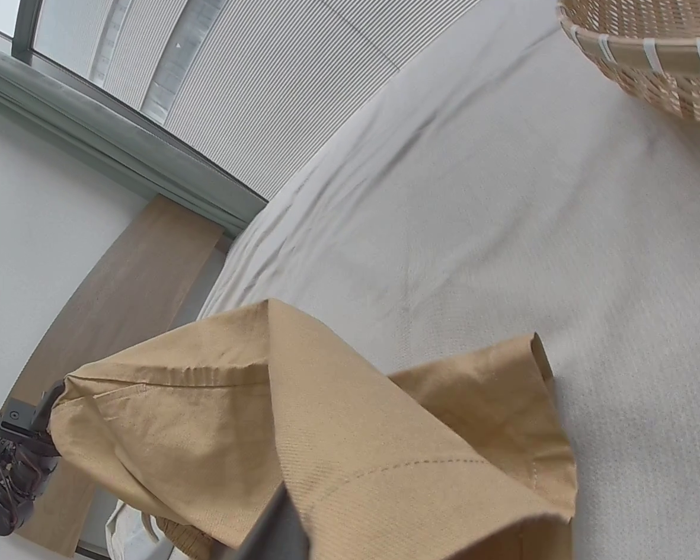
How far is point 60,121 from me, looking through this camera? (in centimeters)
97.5
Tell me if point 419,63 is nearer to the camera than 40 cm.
No.
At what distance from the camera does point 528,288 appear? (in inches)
7.0
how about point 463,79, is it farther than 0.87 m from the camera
No.
